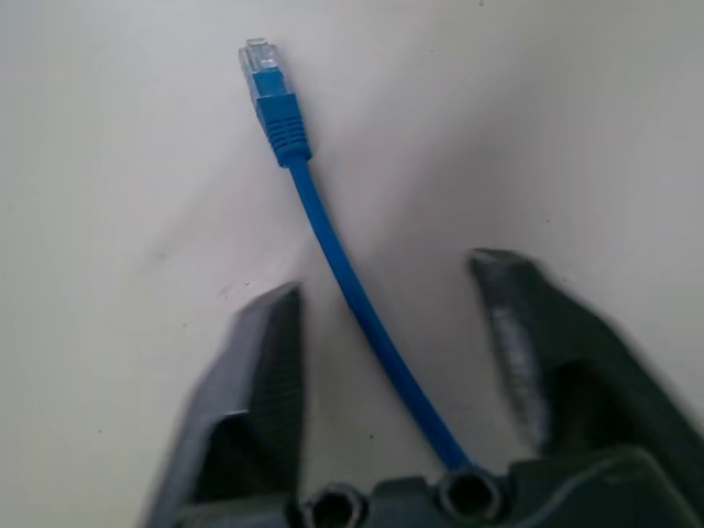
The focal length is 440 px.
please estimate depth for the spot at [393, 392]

roughly 9.7 centimeters

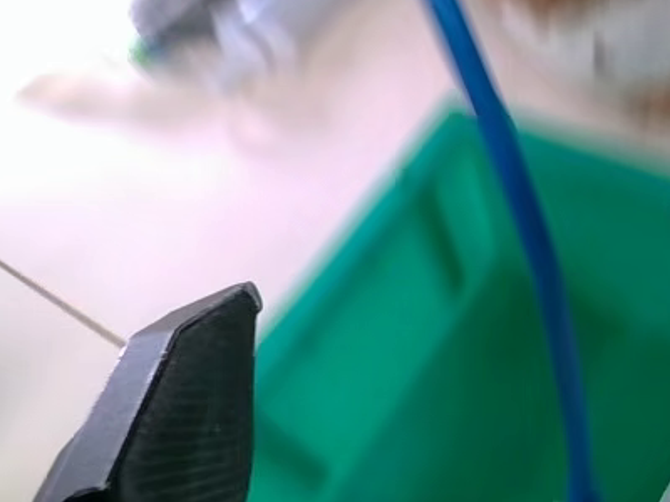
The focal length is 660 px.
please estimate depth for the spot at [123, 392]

roughly 7.3 centimeters

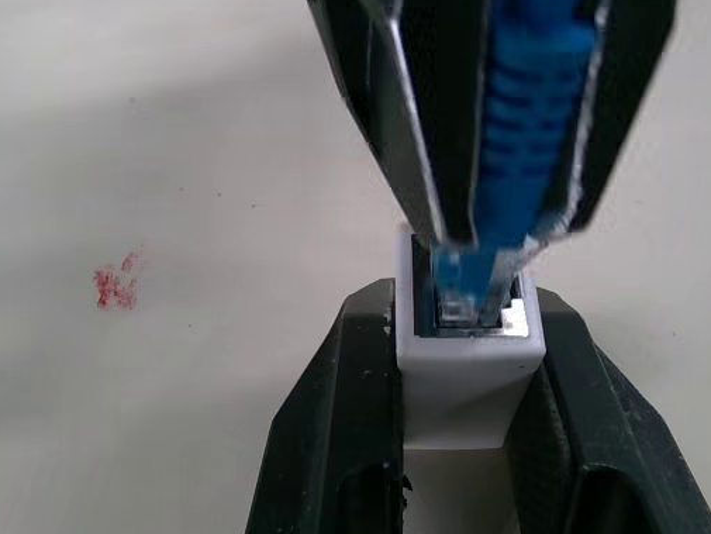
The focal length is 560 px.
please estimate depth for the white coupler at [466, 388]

roughly 7.3 centimeters

